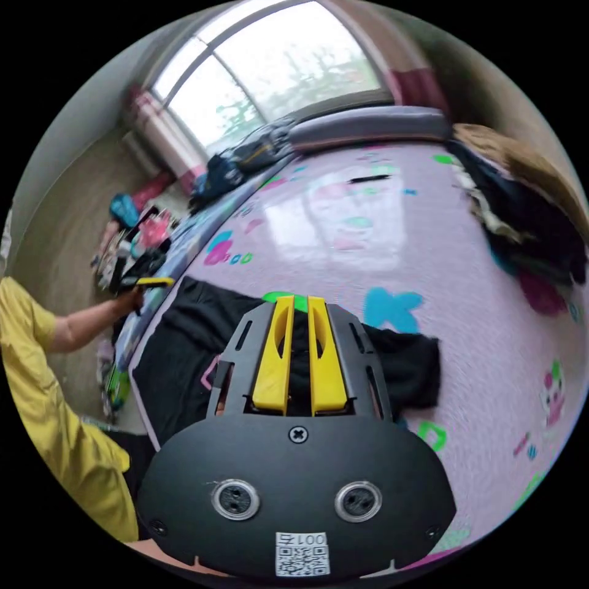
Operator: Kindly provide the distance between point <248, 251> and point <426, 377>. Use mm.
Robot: 521 mm
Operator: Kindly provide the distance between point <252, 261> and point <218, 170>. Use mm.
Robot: 850 mm
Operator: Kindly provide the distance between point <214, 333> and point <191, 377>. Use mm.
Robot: 117 mm
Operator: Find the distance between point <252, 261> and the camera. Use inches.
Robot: 18.3 in
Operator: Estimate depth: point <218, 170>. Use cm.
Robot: 81.5 cm
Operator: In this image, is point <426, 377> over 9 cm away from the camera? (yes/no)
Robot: Yes
